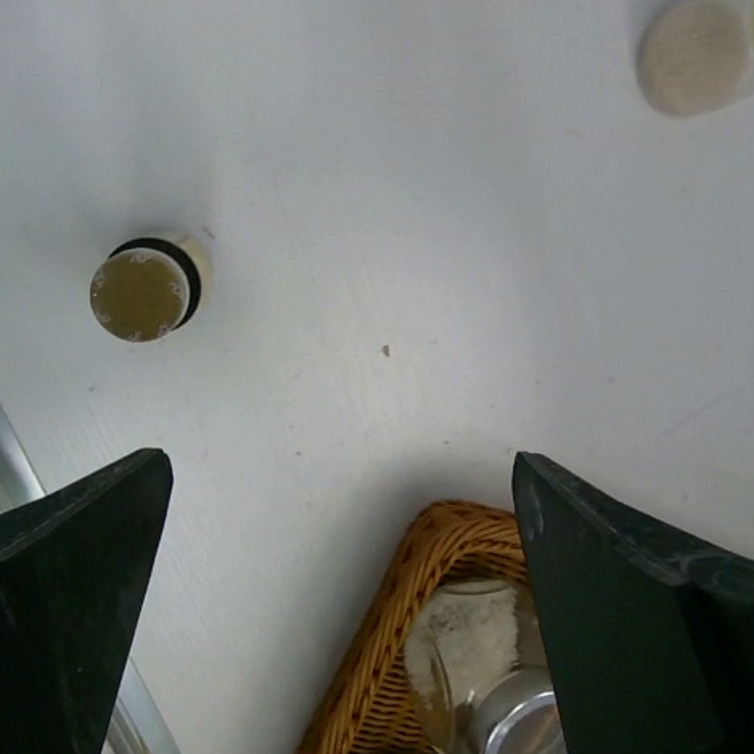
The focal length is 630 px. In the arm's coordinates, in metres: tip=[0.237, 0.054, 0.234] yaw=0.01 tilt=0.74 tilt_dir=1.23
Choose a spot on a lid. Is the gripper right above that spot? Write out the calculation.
Lid: pixel (513, 727)
Going straight down, the gripper lands at: (242, 348)
Gap right in the image ≈ 0.113 m
Gap up in the image ≈ -0.179 m
Image right, in the arm's axes = (cos(yaw), sin(yaw)) = (cos(0.01), sin(0.01)) = (1.000, 0.010)
Image up, in the arm's axes = (-sin(yaw), cos(yaw)) = (-0.010, 1.000)
Move = gap right * image right + gap up * image up = 0.113 * (1.000, 0.010) + (-0.179) * (-0.010, 1.000) = (0.115, -0.178) m
Target = tip + move = (0.237, 0.054) + (0.115, -0.178) = (0.352, -0.124) m
Length of the move = sqrt(0.115^2 + (-0.178)^2) = 0.212 m
Lined up (within 0.02 m)? 0.212 >= 0.02, so no
